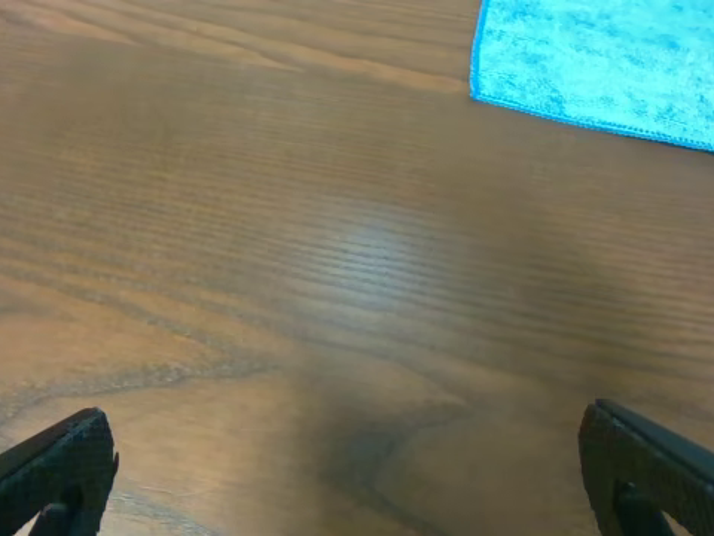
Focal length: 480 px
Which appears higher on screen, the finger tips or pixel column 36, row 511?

the finger tips

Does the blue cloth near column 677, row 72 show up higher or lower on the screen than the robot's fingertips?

higher

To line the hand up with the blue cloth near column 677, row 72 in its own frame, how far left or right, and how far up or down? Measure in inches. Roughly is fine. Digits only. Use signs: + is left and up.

[-8, 2]

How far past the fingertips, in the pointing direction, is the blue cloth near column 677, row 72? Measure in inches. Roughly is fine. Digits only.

10

